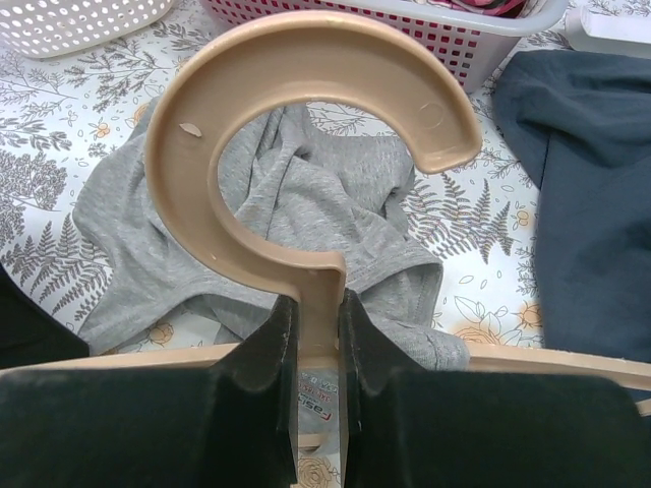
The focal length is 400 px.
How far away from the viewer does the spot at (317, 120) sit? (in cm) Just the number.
37.9
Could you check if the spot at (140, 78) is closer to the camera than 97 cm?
Yep
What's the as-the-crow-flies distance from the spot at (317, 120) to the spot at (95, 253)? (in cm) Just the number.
23.2
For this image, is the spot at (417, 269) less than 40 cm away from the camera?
Yep
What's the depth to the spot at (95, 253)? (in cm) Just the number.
34.2
